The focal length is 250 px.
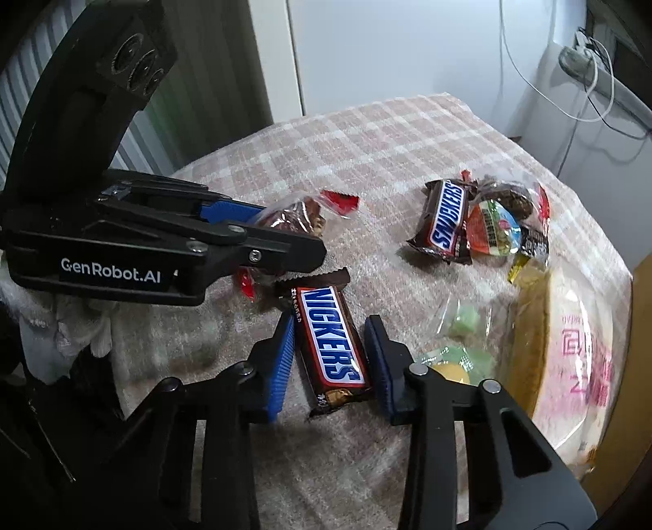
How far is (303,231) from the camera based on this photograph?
119 millimetres

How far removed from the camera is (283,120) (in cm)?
25.6

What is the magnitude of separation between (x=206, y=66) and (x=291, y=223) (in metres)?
0.324

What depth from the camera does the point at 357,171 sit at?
0.621 ft

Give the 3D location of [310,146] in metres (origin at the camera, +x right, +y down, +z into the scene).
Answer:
(-0.016, -0.101, 0.214)

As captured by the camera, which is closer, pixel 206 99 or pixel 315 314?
pixel 315 314

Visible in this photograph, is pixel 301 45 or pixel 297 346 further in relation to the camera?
pixel 301 45

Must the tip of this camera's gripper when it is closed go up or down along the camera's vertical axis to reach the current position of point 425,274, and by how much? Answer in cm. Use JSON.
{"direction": "up", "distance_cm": 2.7}

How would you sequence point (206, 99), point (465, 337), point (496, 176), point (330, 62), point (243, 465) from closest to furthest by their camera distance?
1. point (243, 465)
2. point (465, 337)
3. point (496, 176)
4. point (330, 62)
5. point (206, 99)

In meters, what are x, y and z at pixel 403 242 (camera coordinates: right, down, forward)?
(0.046, -0.009, 0.148)

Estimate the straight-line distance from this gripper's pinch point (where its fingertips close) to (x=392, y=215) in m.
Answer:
0.083

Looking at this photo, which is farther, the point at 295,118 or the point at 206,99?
the point at 206,99

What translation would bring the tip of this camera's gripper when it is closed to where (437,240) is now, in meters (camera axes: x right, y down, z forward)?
(0.062, -0.046, 0.005)

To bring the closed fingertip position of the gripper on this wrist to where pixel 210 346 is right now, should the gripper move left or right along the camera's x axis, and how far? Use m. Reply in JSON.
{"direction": "left", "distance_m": 0.065}

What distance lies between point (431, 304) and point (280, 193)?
12.9 cm

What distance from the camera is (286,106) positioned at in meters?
0.247

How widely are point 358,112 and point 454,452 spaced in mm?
296

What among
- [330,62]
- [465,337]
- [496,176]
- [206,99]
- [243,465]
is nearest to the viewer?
[243,465]

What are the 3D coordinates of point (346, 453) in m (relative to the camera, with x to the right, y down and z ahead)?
(0.009, 0.087, 0.087)

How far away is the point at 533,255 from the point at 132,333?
0.269m

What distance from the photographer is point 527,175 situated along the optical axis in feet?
0.599

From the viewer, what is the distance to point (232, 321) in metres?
0.127

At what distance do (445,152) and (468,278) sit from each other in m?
0.134

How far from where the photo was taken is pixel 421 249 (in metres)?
0.137

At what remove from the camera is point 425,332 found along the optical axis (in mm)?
116

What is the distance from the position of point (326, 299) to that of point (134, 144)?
400mm

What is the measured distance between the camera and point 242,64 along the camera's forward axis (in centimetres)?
26.8
